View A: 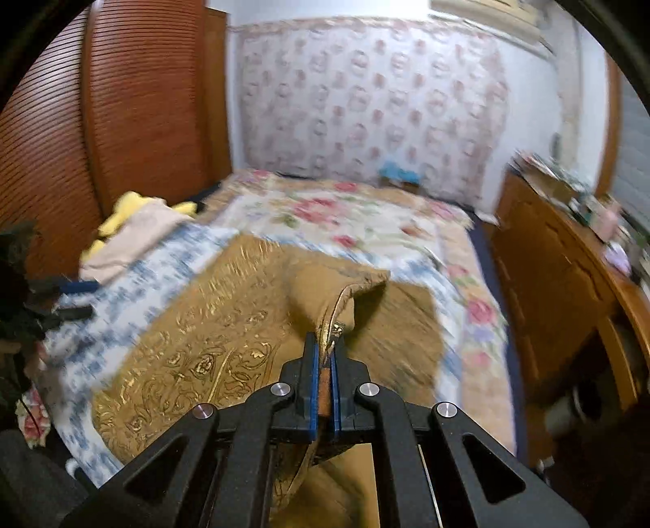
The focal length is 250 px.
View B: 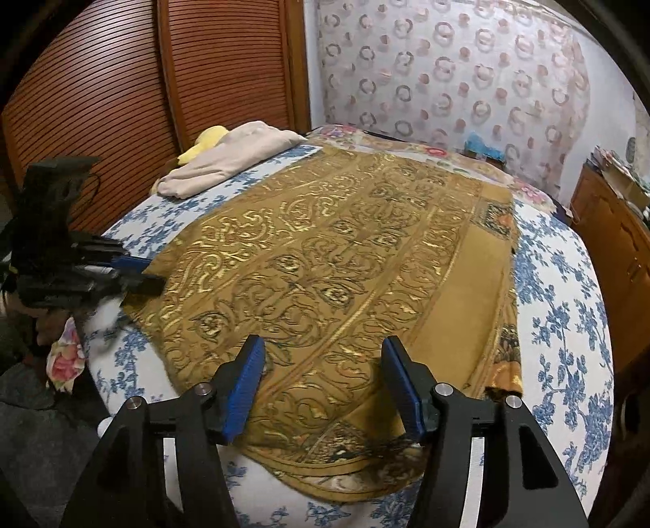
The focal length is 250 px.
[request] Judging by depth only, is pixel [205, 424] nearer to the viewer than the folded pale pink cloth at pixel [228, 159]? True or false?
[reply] True.
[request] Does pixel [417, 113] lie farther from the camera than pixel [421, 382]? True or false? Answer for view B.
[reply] True.
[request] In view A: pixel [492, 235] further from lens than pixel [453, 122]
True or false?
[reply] True.
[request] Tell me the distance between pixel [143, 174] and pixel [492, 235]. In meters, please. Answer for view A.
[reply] 2.30m.
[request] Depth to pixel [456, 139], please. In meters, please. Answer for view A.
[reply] 1.50m.
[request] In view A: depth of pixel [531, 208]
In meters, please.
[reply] 1.15m.
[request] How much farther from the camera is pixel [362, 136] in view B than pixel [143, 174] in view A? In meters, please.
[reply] 0.45m.
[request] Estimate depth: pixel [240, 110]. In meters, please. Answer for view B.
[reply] 0.91m.
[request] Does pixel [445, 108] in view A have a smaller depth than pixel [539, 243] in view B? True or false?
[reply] False.
